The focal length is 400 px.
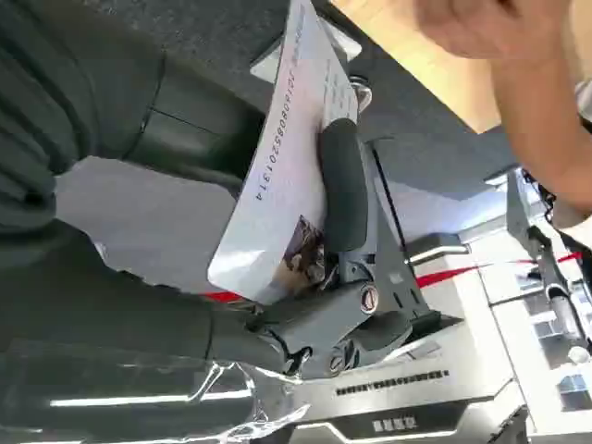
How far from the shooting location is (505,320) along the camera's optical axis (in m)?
5.559

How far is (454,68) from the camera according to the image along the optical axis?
41.0 centimetres

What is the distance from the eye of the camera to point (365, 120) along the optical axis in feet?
6.781

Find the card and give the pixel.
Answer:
(287, 148)

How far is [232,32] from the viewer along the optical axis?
4.374ft

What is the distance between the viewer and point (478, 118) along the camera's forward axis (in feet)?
1.740

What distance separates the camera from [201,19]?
1.262 m

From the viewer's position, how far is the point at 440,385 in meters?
5.170

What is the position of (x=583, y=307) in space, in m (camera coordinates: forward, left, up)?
(1.800, -1.387, -0.414)

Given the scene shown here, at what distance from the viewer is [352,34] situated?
1.448 metres
